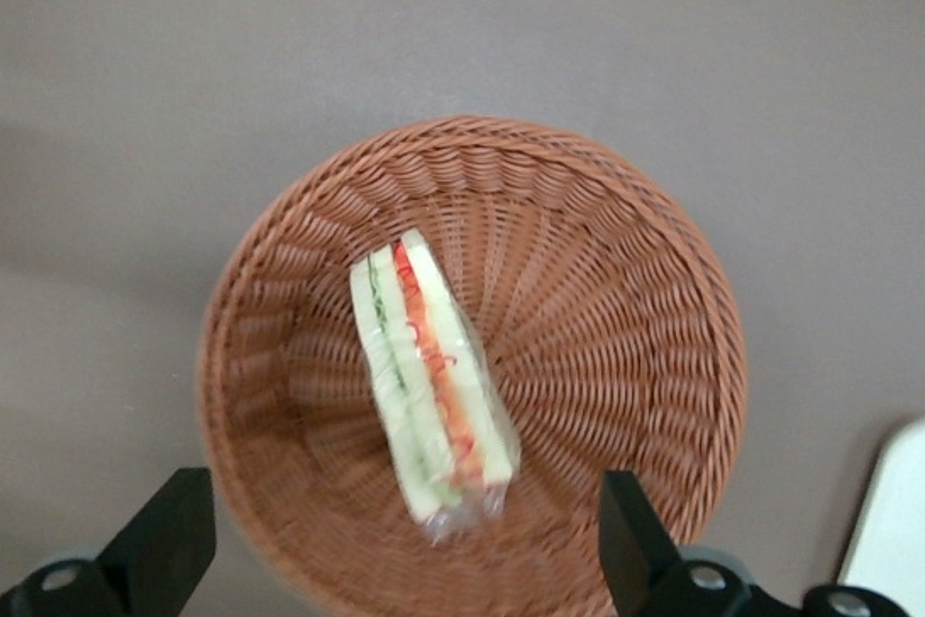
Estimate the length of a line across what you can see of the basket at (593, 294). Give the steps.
Physical size ≈ 29.1 cm
Edges: (270, 562), (672, 200)
Size in the image = √((672 − 270)² + (562 − 200)²) = 541 px
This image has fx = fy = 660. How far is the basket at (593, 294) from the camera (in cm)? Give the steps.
Depth = focal length × physical size ÷ size in the image = 660 × 29.1 ÷ 541 = 35.5 cm
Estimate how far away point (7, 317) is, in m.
0.393
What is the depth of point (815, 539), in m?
0.423
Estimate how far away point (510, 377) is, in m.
0.391
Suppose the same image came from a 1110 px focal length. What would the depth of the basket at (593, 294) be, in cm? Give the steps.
Depth = focal length × physical size ÷ size in the image = 1110 × 29.1 ÷ 541 = 59.7 cm
